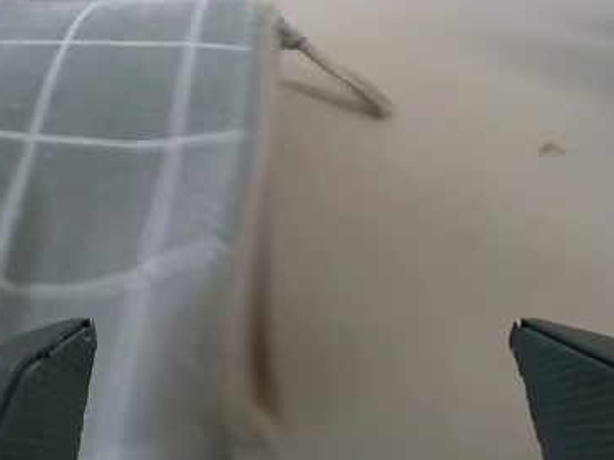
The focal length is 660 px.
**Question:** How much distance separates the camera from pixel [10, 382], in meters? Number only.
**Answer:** 0.069

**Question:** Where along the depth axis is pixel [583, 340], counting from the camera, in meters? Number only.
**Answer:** 0.089

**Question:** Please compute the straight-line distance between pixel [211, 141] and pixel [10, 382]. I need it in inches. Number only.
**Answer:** 3.9

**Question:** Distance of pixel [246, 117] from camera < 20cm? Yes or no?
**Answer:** yes

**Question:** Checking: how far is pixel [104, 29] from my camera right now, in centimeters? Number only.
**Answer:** 19.0

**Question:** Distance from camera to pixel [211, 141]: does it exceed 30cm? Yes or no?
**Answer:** no

